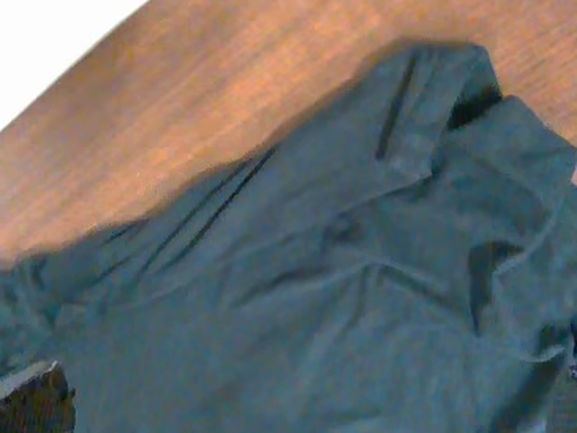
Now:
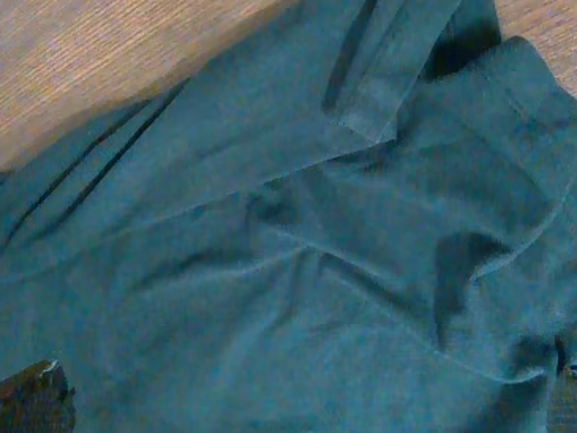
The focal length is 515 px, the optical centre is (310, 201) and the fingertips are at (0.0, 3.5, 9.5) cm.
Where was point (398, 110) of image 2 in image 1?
[431, 154]
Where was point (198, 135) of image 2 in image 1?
[285, 183]
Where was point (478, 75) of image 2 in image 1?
[484, 123]
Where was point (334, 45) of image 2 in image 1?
[382, 111]
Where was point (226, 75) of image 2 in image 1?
[305, 138]
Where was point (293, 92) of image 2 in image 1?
[354, 147]
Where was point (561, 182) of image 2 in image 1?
[556, 196]
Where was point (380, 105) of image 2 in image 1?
[417, 151]
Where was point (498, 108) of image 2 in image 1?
[502, 145]
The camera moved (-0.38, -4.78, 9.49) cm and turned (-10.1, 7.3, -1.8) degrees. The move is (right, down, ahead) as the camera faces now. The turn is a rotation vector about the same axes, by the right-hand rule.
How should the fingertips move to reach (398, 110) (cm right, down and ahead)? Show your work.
In image 1: (431, 154)
Lens distortion: small
With the camera's turn undone = (431, 154) rotated by (10.1, -7.3, 1.8) degrees = (369, 65)
Shift in y = 65 - 110 = -45 px
Pixels from centre = 65 - 201 = -136 px
Depth = (focal length × move down - pixels from centre × move ahead) / shift = (515 × (-4.78) - (-136) × 9.49) / (-45) = (-2461.7 - (-1290.64)) / (-45) = -1171.06 / (-45) = 26.0 cm
Right of the camera = (x - centre x) × depth / focal length = (398 - 310) × 26.0 / 515 = 4.4 cm
Down from the camera = (y - centre y) × depth / focal length = (110 - 201) × 26.0 / 515 = -4.6 cm
Offset = (right, down, depth) - fingertips = (4.4, -4.6, 26.0) - (0.0, 3.5, 9.5) = (4.4, -8.1, 16.5) cm
Between the fingers? no
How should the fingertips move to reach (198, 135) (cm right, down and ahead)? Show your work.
In image 1: (285, 183)
Lens distortion: small
With the camera's turn undone = (285, 183) rotated by (10.1, -7.3, 1.8) degrees = (219, 88)
Shift in y = 88 - 135 = -47 px
Pixels from centre = 88 - 201 = -113 px
Depth = (focal length × move down - pixels from centre × move ahead) / shift = (515 × (-4.78) - (-113) × 9.49) / (-47) = (-2461.7 - (-1072.37)) / (-47) = -1389.33 / (-47) = 29.6 cm
Right of the camera = (x - centre x) × depth / focal length = (198 - 310) × 29.6 / 515 = -6.4 cm
Down from the camera = (y - centre y) × depth / focal length = (135 - 201) × 29.6 / 515 = -3.8 cm
Offset = (right, down, depth) - fingertips = (-6.4, -3.8, 29.6) - (0.0, 3.5, 9.5) = (-6.4, -7.3, 20.1) cm
Between the fingers? no
